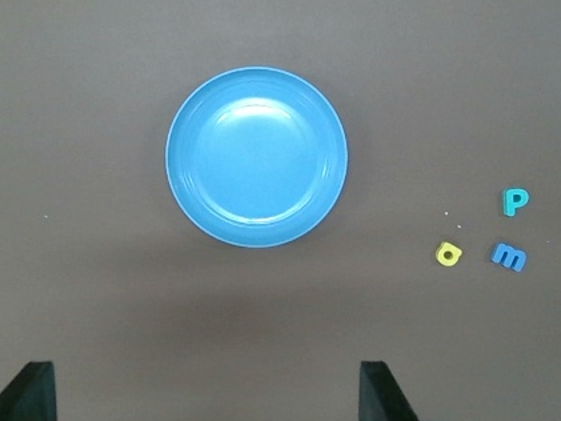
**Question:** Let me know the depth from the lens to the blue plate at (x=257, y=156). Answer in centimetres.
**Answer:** 57.9 centimetres

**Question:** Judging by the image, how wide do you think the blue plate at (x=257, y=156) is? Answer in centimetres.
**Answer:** 19.8 centimetres

